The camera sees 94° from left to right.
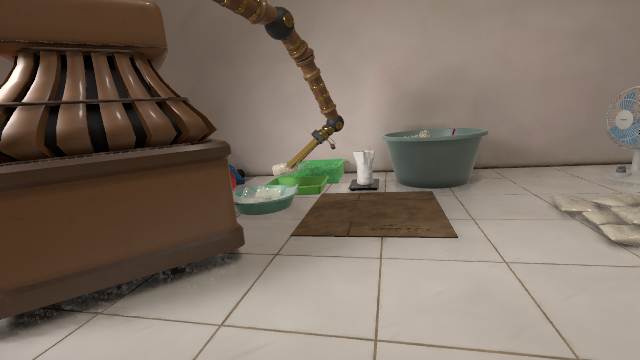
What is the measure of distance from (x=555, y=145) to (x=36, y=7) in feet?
7.131

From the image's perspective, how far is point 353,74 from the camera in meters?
1.811

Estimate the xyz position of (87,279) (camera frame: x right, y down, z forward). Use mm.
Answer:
(-509, 218, 654)

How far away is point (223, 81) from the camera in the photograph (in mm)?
2006

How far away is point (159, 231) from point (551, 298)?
0.865 meters

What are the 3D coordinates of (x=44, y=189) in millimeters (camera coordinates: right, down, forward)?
(-558, 19, 605)

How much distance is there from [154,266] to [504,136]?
181.2 centimetres

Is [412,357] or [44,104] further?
[44,104]

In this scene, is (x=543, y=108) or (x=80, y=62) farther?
(x=543, y=108)

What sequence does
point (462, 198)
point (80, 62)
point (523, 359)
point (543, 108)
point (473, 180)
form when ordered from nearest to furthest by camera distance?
point (523, 359), point (80, 62), point (462, 198), point (473, 180), point (543, 108)

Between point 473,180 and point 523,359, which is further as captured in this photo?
point 473,180

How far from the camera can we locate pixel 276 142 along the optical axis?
201.9cm

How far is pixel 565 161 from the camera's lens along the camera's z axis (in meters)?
1.664

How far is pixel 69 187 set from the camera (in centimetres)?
62.5

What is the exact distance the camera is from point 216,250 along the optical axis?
797mm

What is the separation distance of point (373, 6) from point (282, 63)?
62.7 cm

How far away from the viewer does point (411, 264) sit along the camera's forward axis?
757mm

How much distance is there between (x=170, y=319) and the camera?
2.027 ft

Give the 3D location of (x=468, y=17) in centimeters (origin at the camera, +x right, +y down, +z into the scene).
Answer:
(80.2, -87.8, 161.4)

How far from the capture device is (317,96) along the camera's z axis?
1475mm

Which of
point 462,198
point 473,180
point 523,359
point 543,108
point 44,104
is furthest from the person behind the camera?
point 543,108

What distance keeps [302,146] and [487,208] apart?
3.910 feet

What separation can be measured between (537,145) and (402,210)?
1.092 m
